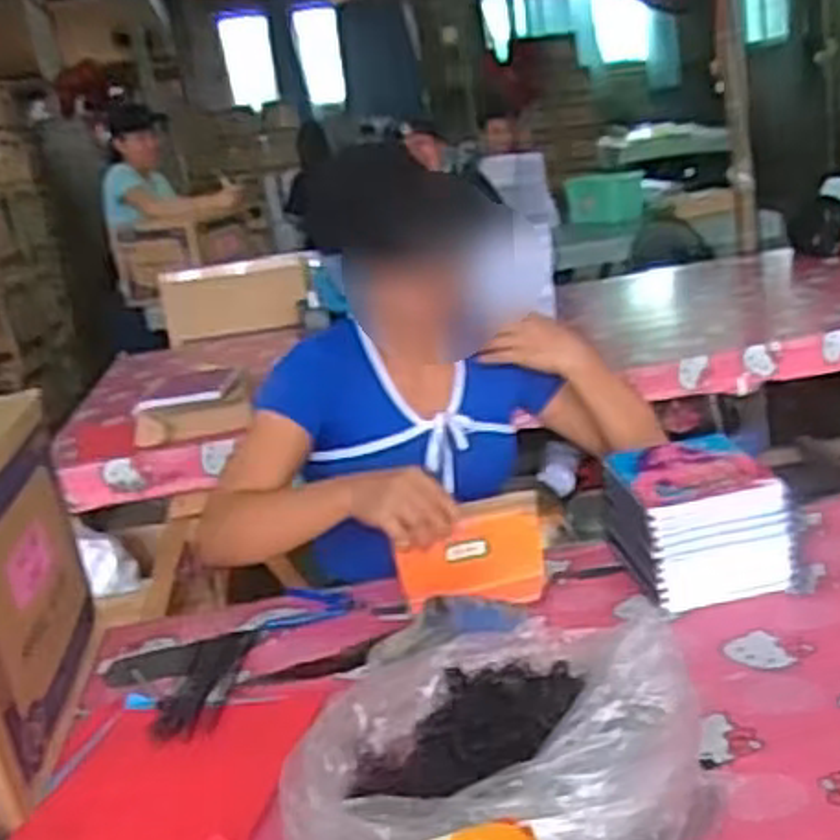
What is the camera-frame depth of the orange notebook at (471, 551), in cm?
121.9
